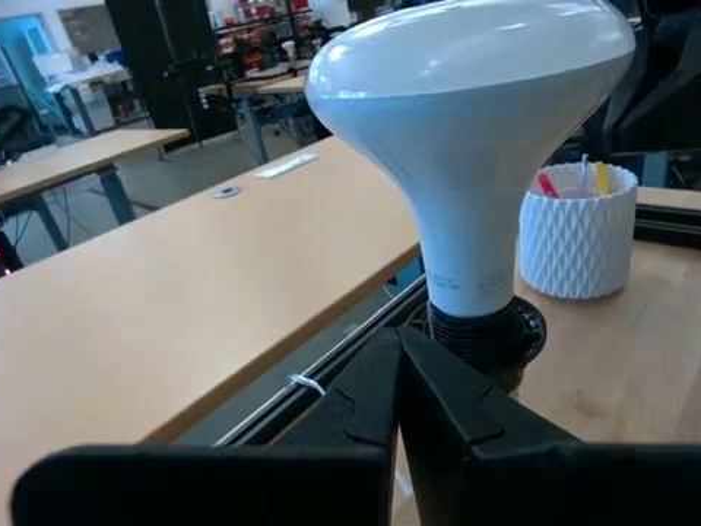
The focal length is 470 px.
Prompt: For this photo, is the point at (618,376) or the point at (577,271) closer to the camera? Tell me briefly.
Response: I'd say the point at (618,376).

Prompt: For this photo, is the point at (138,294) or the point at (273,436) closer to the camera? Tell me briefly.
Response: I'd say the point at (273,436).

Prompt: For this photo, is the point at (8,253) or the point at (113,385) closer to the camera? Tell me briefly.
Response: I'd say the point at (113,385).

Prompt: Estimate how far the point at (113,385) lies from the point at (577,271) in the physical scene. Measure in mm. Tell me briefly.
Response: Close to 565 mm.

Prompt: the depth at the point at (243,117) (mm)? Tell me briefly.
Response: Roughly 3568 mm from the viewpoint.

